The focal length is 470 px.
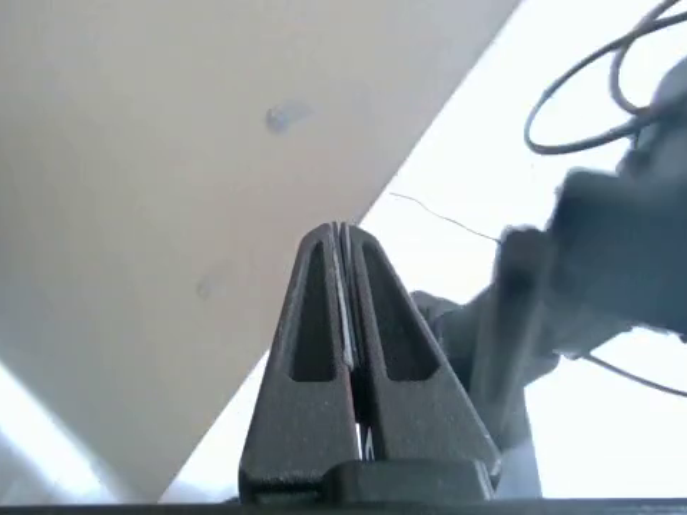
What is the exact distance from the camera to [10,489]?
56.5cm

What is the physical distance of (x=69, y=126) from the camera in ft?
1.116

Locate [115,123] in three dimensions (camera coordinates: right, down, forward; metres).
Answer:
(-0.170, -0.100, 0.336)

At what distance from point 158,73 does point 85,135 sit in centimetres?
8.9

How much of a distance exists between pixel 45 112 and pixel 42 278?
8.95 inches

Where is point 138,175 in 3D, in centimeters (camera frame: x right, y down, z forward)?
(-16.9, -6.8, 37.1)

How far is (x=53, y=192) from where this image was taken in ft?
1.280

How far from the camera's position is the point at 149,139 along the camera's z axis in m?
0.345

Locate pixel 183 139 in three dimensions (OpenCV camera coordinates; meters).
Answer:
(-0.120, -0.088, 0.342)

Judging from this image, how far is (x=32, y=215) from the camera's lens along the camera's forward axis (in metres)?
0.413

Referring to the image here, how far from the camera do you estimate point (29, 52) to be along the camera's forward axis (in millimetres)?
297

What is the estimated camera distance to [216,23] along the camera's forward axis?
0.928ft

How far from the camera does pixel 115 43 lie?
293 mm

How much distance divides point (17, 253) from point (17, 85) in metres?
0.213

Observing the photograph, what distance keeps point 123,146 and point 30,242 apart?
0.182 m

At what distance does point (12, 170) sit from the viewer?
37.5 cm

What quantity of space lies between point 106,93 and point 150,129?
0.038m
